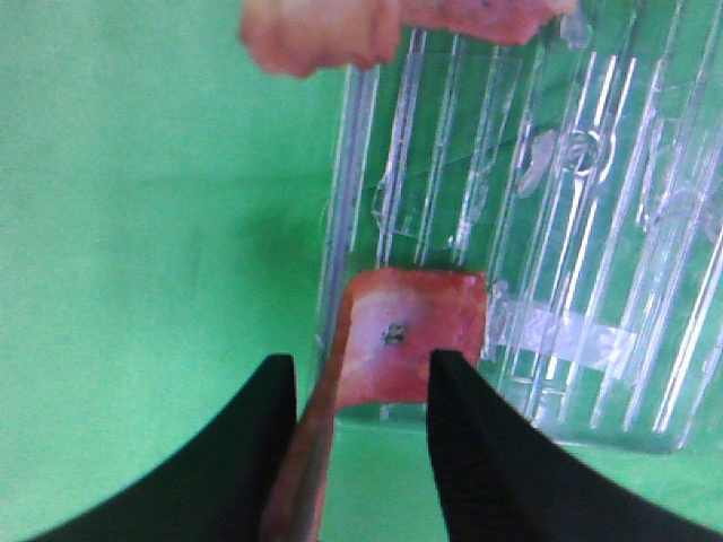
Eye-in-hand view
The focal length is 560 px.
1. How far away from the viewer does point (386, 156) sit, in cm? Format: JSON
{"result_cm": 15.3}
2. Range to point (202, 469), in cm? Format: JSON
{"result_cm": 7.5}
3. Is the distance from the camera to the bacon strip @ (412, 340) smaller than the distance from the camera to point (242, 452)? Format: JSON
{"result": false}
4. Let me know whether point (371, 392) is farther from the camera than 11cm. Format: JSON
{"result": true}
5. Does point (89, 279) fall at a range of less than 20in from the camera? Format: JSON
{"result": true}
